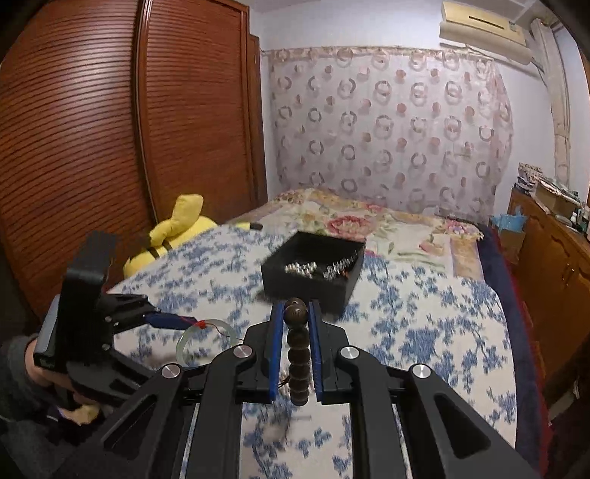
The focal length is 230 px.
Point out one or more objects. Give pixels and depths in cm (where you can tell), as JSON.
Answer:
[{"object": "patterned curtain", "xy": [384, 127], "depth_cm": 178.3}, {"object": "wooden slatted wardrobe", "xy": [107, 127]}, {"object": "yellow plush toy", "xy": [175, 229], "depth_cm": 71.4}, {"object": "dark wooden bead bracelet", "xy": [297, 346]}]

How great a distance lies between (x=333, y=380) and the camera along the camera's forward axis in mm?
68

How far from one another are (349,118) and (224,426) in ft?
7.33

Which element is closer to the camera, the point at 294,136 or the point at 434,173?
the point at 434,173

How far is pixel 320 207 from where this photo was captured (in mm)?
1443

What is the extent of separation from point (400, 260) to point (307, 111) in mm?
1759

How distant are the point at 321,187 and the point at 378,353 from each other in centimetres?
217.0

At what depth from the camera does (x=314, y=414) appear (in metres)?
0.19

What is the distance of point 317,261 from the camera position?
0.43m

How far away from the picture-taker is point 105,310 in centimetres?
16.7

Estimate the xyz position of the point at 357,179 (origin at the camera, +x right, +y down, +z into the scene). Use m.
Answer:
(0.589, -0.572, 2.112)

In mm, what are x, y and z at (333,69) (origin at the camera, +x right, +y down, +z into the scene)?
(348, -1585, 1718)

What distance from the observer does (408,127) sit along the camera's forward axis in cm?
168.8

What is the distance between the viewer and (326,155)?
2140 millimetres

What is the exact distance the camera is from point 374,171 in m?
2.00

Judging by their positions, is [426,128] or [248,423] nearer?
[248,423]

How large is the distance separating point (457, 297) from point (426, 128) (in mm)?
1878

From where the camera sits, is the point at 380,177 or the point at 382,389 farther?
the point at 380,177
